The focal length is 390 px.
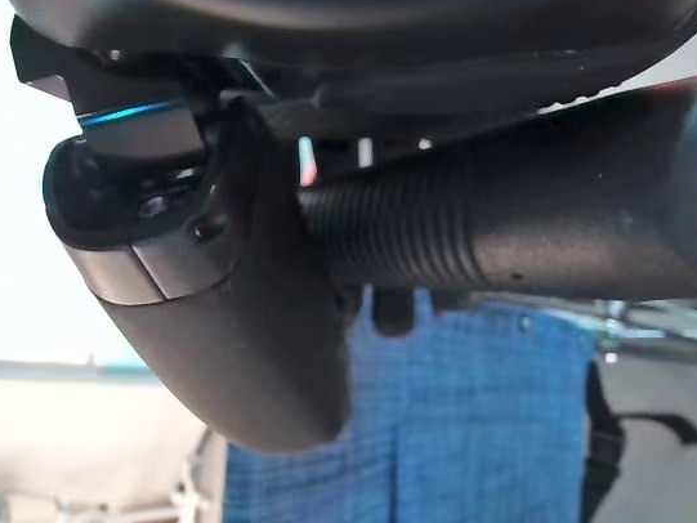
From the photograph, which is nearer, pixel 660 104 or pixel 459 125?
pixel 660 104

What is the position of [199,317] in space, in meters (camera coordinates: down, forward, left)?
(0.009, 0.059, 0.023)

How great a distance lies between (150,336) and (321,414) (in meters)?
0.039

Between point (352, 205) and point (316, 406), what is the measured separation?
0.138 feet

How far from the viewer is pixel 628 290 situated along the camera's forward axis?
0.058 meters

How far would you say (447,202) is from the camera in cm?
6.4

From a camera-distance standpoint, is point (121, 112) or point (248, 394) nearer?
point (121, 112)

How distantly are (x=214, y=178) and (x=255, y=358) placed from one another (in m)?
0.032

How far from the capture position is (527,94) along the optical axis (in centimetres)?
5.6

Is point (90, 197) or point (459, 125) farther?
point (459, 125)

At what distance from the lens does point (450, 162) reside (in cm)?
6.6

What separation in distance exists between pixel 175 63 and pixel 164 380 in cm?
5.3

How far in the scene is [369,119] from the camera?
73 mm

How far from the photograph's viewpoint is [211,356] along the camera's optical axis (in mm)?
65

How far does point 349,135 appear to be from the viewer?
0.080 meters

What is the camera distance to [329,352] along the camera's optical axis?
7.9cm

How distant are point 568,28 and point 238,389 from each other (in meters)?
0.073

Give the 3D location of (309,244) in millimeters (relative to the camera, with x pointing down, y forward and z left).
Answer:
(-3, 72, 7)

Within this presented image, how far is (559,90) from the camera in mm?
56

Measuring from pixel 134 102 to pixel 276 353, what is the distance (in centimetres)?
4.4

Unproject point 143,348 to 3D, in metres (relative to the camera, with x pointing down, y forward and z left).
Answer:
(0.015, 0.064, 0.034)
